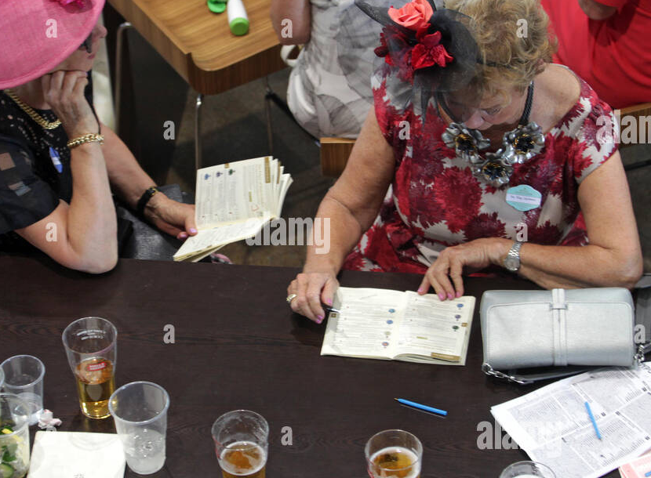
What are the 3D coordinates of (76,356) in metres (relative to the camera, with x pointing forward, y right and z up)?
(1.94, -0.46, -0.22)

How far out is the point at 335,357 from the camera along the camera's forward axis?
204cm

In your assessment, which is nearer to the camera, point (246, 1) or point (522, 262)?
point (522, 262)

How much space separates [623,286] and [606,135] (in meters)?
0.32

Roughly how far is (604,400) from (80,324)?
3.28ft

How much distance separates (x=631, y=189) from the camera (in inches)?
152

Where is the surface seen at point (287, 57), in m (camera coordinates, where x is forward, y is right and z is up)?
(3.35, -0.12, 0.57)

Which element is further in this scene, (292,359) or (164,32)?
(164,32)

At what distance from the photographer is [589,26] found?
3.11 metres

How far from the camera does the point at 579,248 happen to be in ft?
7.45

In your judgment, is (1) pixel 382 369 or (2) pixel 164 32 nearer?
(1) pixel 382 369

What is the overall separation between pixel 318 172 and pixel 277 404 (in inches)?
82.2

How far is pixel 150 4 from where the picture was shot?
3490 mm

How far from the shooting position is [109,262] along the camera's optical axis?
2.24 metres

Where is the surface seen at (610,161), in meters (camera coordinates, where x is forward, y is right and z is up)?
(2.26, 0.60, 0.16)

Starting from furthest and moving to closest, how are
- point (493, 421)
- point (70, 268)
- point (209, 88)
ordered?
point (209, 88) → point (70, 268) → point (493, 421)

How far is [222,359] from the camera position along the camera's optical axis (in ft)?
6.70

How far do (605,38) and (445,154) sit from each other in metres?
0.95

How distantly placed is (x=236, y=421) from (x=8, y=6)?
1003mm

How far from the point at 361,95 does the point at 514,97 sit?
85 centimetres

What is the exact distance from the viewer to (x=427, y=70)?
2.09 metres

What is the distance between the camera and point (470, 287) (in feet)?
7.20

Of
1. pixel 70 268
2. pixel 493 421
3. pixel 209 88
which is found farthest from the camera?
pixel 209 88
